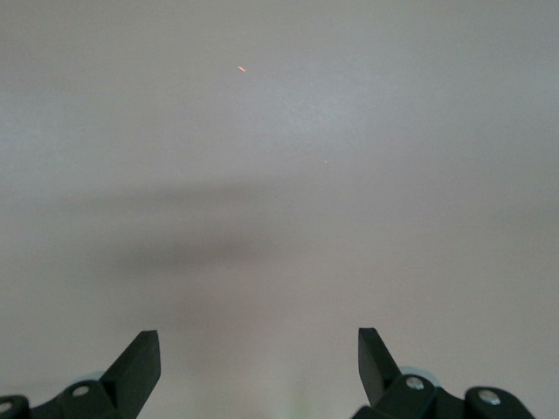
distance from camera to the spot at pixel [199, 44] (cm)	51
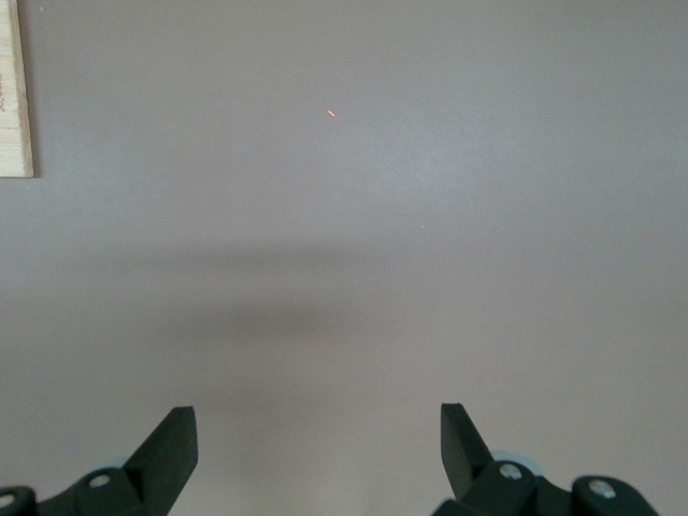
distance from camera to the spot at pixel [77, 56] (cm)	55
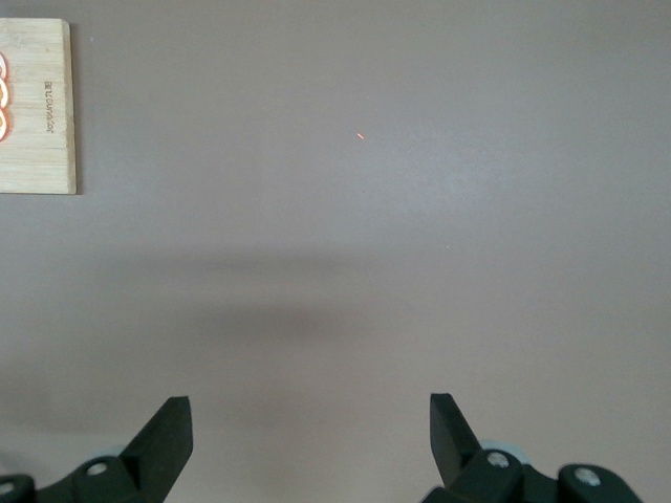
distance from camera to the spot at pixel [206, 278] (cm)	59
